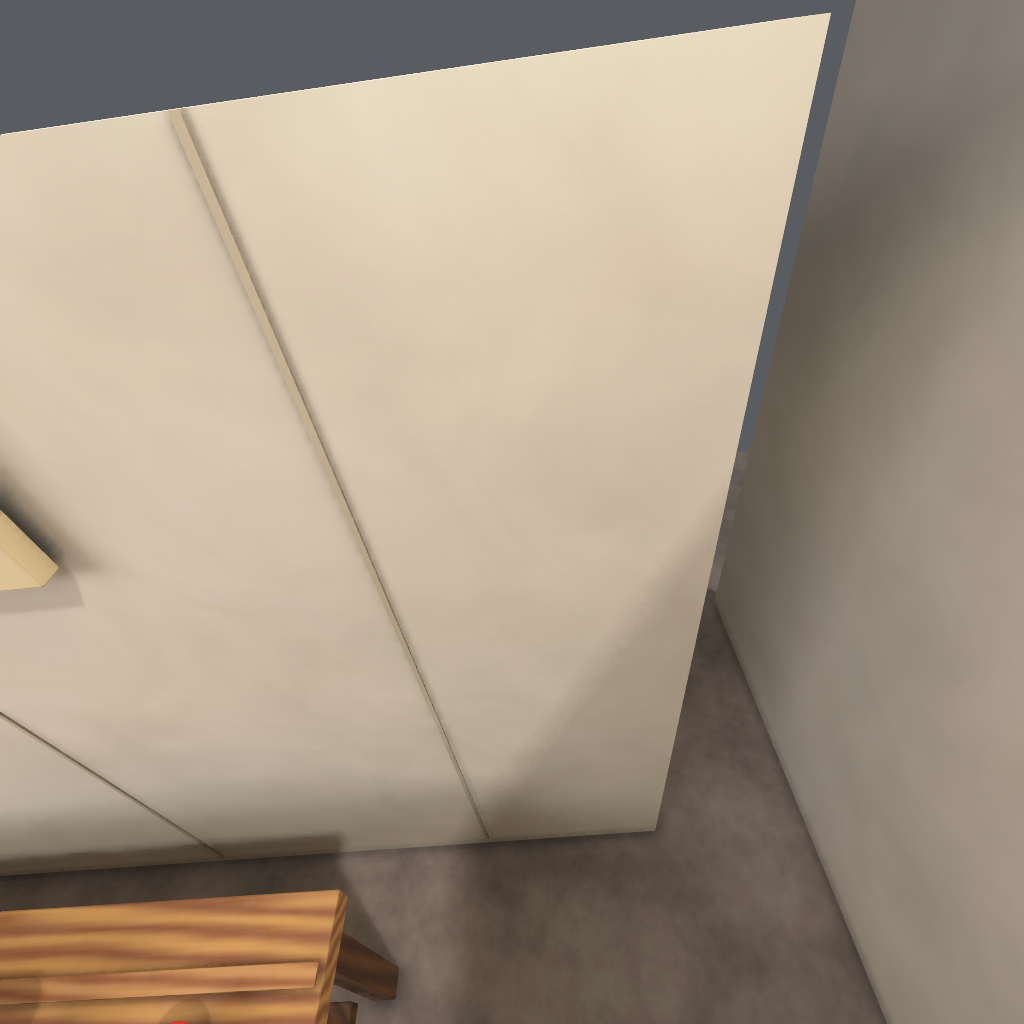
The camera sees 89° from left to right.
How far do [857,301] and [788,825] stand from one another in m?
1.577

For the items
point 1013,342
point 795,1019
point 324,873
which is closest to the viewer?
point 1013,342

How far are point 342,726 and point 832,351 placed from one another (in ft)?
4.814

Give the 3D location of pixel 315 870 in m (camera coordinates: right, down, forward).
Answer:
(-0.656, 1.197, 1.721)

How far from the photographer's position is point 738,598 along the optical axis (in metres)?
2.050

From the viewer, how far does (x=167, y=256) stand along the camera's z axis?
1.704 ft

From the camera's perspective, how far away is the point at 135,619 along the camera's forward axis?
0.898 meters

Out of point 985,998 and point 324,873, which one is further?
point 324,873

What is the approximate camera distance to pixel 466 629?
945mm

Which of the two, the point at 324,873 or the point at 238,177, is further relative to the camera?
the point at 324,873

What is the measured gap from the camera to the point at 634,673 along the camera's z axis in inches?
41.72

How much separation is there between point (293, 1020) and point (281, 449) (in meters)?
0.999

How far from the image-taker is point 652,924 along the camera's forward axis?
1.520 metres

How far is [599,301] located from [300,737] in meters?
1.151

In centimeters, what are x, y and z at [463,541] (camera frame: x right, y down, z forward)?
(-7.5, 4.6, 79.6)

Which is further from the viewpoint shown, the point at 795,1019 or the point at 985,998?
the point at 795,1019

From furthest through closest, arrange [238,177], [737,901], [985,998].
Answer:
[737,901] → [985,998] → [238,177]

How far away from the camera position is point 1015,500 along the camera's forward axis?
81.9cm

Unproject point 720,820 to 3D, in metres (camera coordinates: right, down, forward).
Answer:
(0.687, 1.017, 1.700)

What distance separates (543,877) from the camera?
1.637 m

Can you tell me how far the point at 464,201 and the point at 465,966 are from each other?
190.4 cm

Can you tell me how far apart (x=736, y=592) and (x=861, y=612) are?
0.818 meters

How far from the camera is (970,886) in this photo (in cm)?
99.5
